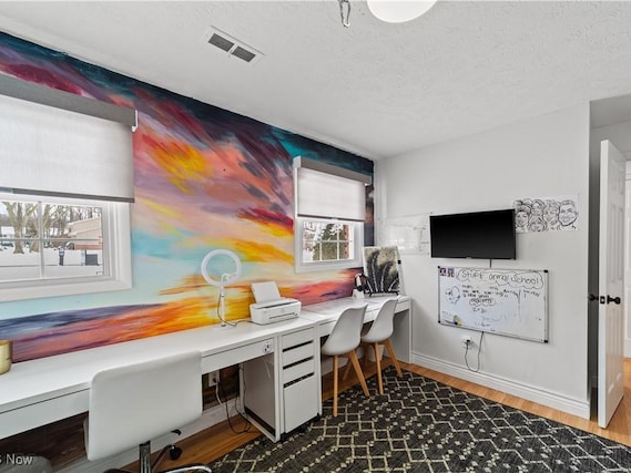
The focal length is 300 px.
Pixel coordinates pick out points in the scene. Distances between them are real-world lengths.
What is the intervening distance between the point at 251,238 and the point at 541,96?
7.96 ft

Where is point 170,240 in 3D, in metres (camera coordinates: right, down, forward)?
(-0.98, 0.03, 2.04)

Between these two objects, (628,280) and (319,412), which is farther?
(628,280)

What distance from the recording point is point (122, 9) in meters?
1.38

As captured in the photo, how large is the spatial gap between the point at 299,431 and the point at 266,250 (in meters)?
1.37

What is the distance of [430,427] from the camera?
2093 mm

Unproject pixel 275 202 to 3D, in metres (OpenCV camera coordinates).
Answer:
(-0.35, -0.30, 2.64)

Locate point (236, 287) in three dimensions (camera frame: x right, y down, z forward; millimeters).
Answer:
(-615, 403, 2359)

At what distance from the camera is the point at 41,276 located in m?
1.68

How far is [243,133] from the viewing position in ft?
8.01

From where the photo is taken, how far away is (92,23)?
1473 mm

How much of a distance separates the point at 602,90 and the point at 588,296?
1487 millimetres

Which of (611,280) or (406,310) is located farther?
(406,310)

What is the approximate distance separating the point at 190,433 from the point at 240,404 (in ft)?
1.26

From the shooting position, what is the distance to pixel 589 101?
2113mm

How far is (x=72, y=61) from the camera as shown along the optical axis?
1.72 meters

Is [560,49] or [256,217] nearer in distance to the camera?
[560,49]

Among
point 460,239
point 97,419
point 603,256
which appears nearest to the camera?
point 97,419

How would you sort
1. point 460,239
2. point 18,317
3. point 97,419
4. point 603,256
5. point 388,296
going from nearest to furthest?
point 97,419, point 18,317, point 603,256, point 460,239, point 388,296

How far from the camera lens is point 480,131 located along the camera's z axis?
8.86 feet

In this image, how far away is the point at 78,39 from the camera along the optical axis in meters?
1.58

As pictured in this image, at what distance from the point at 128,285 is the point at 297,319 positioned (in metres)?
1.18

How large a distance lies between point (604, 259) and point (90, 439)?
3.09 m
